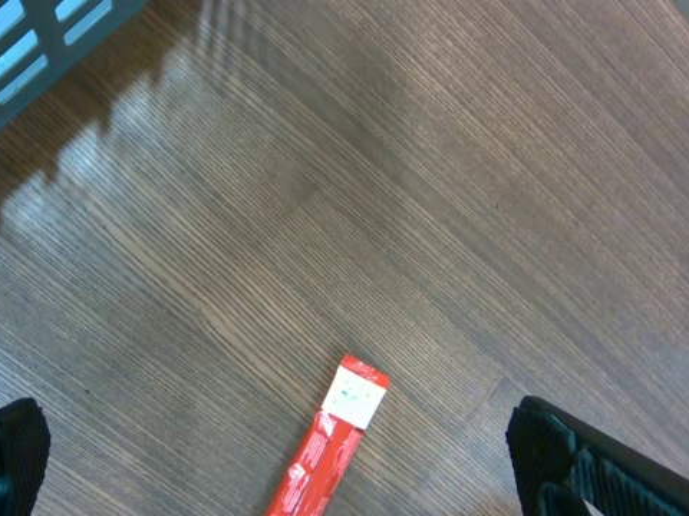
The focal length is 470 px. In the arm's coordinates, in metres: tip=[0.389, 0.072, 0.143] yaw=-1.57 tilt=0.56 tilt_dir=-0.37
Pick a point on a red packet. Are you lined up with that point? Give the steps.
Red packet: pixel (358, 389)
Going straight down, the gripper lands at: (213, 339)
Gap right in the image ≈ 0.080 m
Gap up in the image ≈ -0.027 m
Image right, in the arm's axes = (cos(yaw), sin(yaw)) = (cos(-1.57), sin(-1.57)) = (0.001, -1.000)
Image up, in the arm's axes = (-sin(yaw), cos(yaw)) = (1.000, 0.001)
Move = gap right × image right + gap up × image up = 0.080 × (0.001, -1.000) + (-0.027) × (1.000, 0.001) = (-0.027, -0.080) m
Target = tip + move = (0.389, 0.072) + (-0.027, -0.080) = (0.362, -0.008) m
Distance to move = √((-0.027)² + (-0.080)²) = 0.084 m
Lined up (within 0.02 m)? 0.084 ≥ 0.02, so no
